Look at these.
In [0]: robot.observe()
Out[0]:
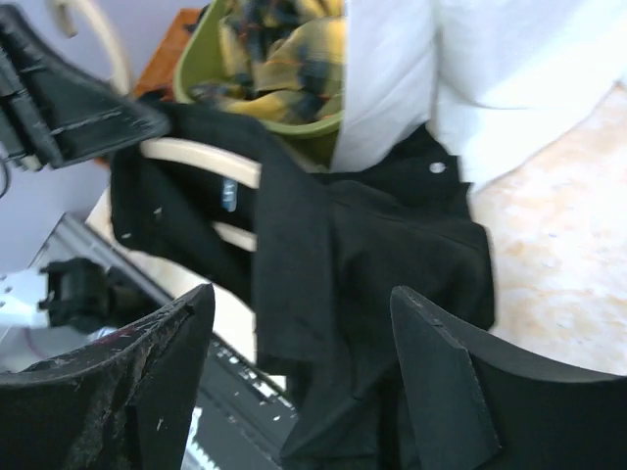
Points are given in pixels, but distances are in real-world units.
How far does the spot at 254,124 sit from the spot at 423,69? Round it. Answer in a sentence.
The distance is about 25 centimetres.

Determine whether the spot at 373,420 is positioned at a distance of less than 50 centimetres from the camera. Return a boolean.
True

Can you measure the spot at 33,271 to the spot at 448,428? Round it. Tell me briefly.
Straight line: 54 centimetres.

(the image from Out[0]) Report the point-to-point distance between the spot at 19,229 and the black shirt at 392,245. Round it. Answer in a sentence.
That's roughly 77 centimetres.

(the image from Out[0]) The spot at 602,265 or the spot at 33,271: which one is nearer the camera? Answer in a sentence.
The spot at 602,265 is closer.

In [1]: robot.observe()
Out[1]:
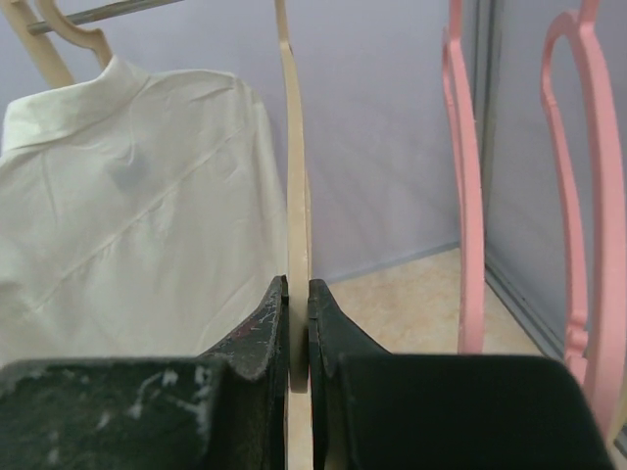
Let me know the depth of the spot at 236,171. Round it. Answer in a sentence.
I'd estimate 55 centimetres.

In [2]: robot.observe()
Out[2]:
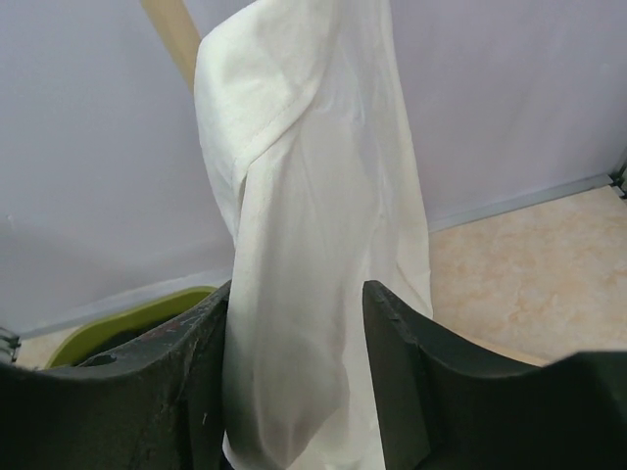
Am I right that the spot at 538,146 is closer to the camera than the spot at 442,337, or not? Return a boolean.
False

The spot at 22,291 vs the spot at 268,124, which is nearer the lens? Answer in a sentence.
The nearer one is the spot at 268,124.

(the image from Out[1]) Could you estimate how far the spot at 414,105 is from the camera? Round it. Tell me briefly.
65 centimetres from the camera.

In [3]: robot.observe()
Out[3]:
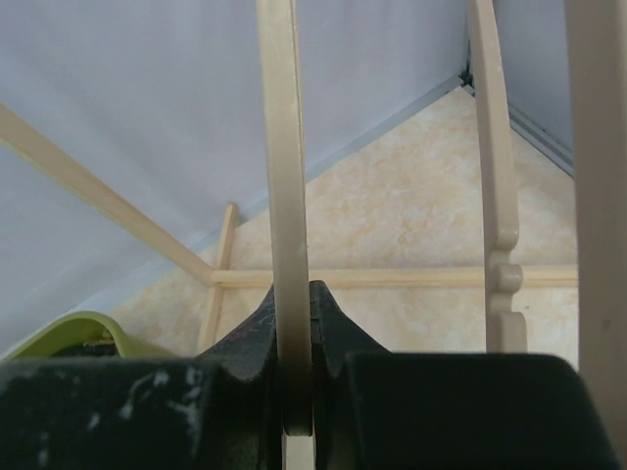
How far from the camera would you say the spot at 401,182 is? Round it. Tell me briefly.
60 centimetres or so.

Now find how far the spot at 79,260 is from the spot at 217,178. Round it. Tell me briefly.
Around 25 centimetres, point to point.

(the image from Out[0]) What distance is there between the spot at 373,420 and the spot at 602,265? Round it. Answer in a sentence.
The distance is about 27 centimetres.

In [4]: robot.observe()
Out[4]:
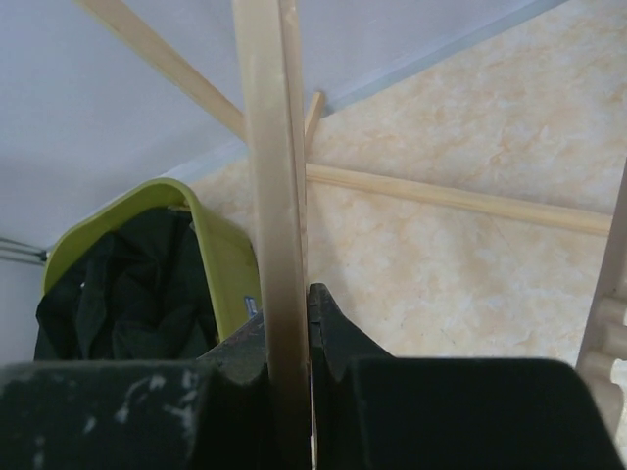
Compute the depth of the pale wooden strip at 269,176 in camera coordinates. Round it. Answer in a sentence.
It's 7 centimetres away.

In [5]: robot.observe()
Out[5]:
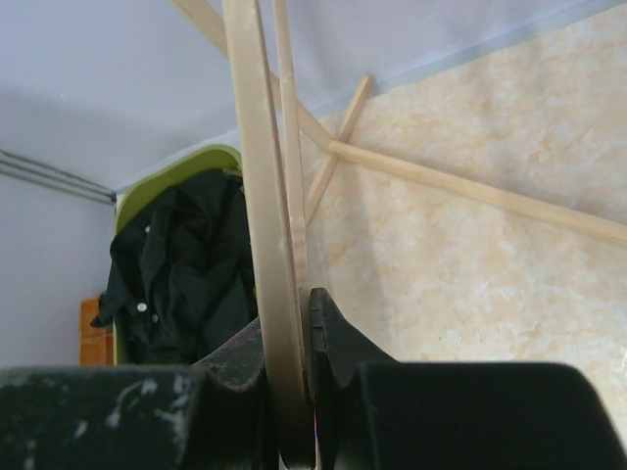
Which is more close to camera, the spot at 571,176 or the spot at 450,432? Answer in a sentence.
Pretty sure it's the spot at 450,432.

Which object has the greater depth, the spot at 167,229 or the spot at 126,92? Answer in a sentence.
I'd go with the spot at 126,92.

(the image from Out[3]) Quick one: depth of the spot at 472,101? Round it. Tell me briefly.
63 centimetres, roughly.

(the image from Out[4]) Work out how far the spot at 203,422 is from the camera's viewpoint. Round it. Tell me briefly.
Depth: 3 centimetres.

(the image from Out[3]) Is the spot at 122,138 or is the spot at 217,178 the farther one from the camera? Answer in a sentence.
The spot at 217,178 is further.

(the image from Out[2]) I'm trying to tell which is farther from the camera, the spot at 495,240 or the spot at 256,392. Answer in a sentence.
The spot at 495,240 is further away.

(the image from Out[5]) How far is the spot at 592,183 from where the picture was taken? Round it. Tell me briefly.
Looks like 47 centimetres.

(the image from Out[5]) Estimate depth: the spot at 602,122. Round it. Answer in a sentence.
I'd say 48 centimetres.

